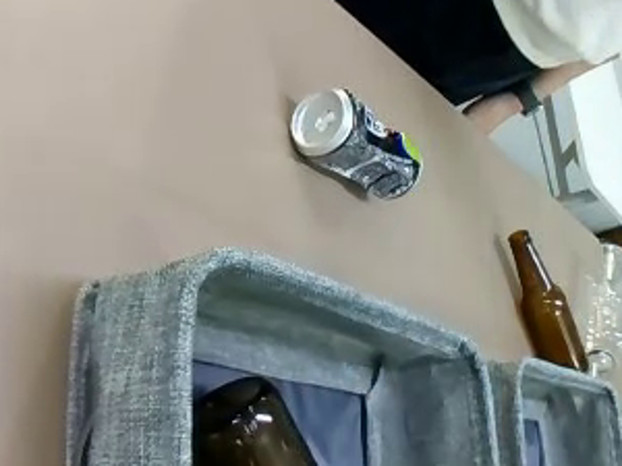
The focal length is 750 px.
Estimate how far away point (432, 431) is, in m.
0.519
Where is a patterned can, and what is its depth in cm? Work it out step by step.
Location: (338, 133)
Endpoints: (333, 173), (375, 119)
Size in the image = sqrt((375 - 333)**2 + (173 - 119)**2) = 68 px
Real size ~ 4.9 cm
Distance from the camera = focal length * real size / size in the image = 750 * 4.9 / 68 = 54.0 cm
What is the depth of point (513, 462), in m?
0.544
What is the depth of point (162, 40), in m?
0.424
